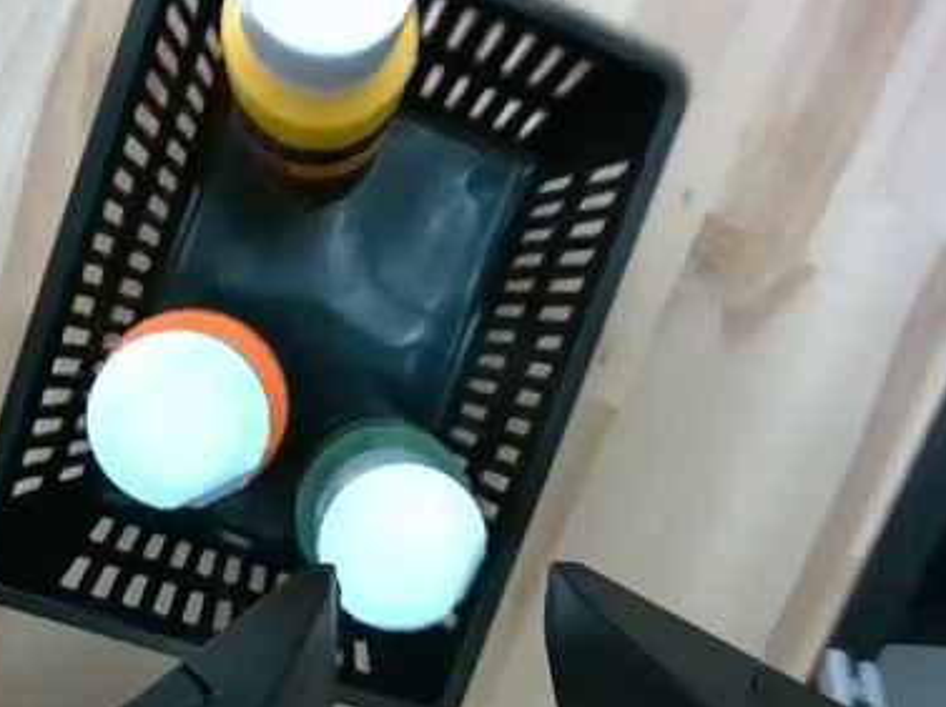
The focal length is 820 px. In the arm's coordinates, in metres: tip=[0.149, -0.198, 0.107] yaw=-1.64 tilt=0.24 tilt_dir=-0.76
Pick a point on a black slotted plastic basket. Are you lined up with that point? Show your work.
Black slotted plastic basket: pixel (578, 179)
Going straight down, the gripper lands at: (344, 452)
Offset right in the picture: about 0.052 m
Offset up in the picture: about 0.069 m
Picture right, in the arm's axes = (cos(yaw), sin(yaw)) = (cos(-1.64), sin(-1.64)) = (-0.069, -0.998)
Picture up, in the arm's axes = (-sin(yaw), cos(yaw)) = (0.998, -0.069)
Move = offset right * picture right + offset up * picture up = 0.052 * (-0.069, -0.998) + 0.069 * (0.998, -0.069) = (0.065, -0.057) m
Target = tip + move = (0.149, -0.198) + (0.065, -0.057) = (0.214, -0.255) m
Length of the move = sqrt(0.065^2 + (-0.057)^2) = 0.086 m
Lined up (within 0.02 m)? 0.086 >= 0.02, so no
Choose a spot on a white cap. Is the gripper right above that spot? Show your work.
White cap: pixel (184, 409)
Going straight down, the gripper lands at: (344, 452)
Offset right in the picture: about -0.035 m
Offset up in the picture: about 0.023 m
Picture right, in the arm's axes = (cos(yaw), sin(yaw)) = (cos(-1.64), sin(-1.64)) = (-0.069, -0.998)
Picture up, in the arm's axes = (-sin(yaw), cos(yaw)) = (0.998, -0.069)
Move = offset right * picture right + offset up * picture up = -0.035 * (-0.069, -0.998) + 0.023 * (0.998, -0.069) = (0.025, 0.033) m
Target = tip + move = (0.149, -0.198) + (0.025, 0.033) = (0.174, -0.165) m
Length of the move = sqrt(0.025^2 + 0.033^2) = 0.041 m
Lined up (within 0.02 m)? 0.041 >= 0.02, so no
